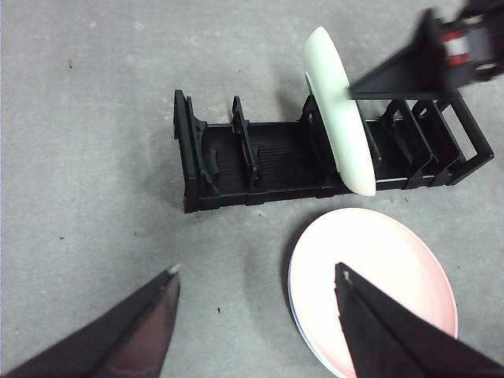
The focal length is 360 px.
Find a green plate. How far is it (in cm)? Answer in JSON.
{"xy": [338, 118], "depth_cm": 32.8}
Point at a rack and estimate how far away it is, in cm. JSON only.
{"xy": [268, 165], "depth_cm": 46.7}
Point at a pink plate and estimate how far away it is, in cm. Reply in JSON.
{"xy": [379, 276], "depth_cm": 43.5}
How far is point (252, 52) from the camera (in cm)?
57.6
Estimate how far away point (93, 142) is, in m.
0.436
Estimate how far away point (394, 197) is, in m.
0.502
